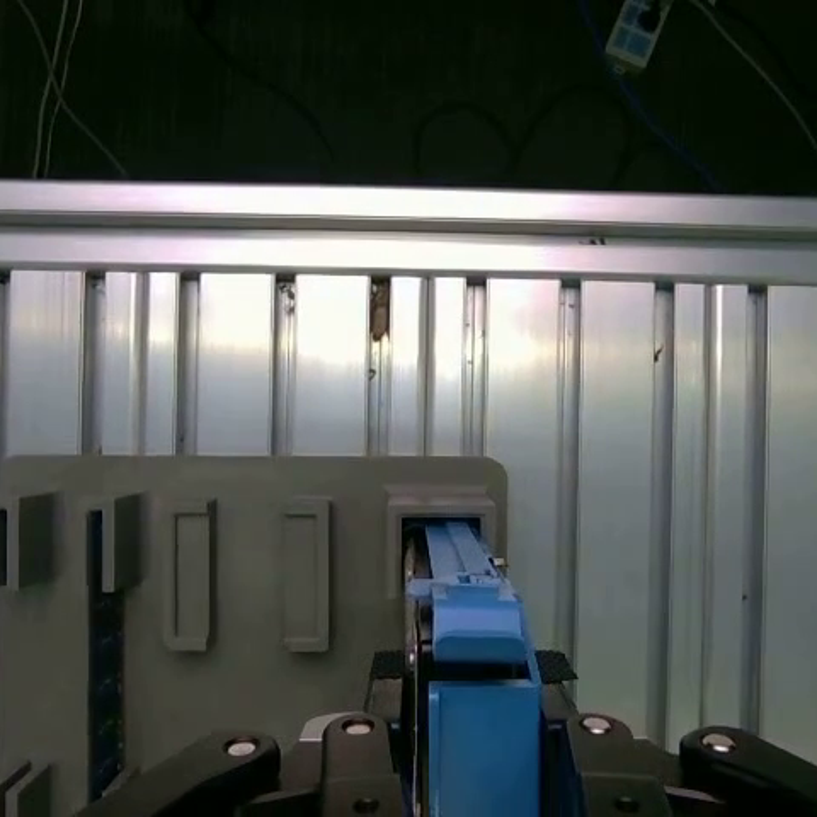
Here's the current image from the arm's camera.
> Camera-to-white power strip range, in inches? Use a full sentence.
In camera coordinates, the white power strip has a depth of 44.0 inches.
